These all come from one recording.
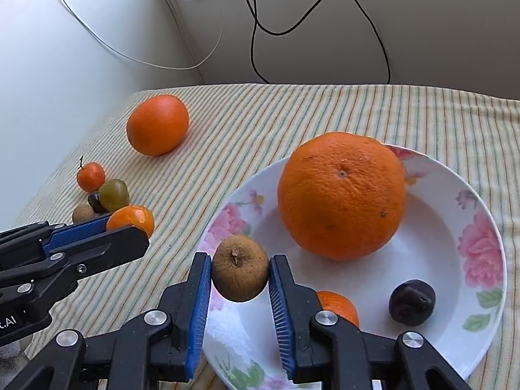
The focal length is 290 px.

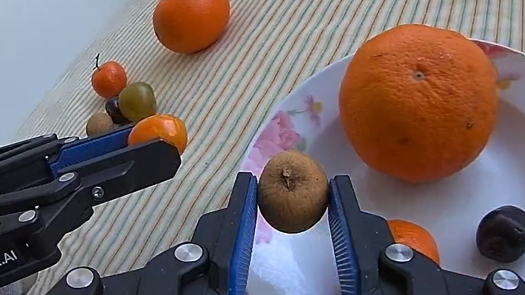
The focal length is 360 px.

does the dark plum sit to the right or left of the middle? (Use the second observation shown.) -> right
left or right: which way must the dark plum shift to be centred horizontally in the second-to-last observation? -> left
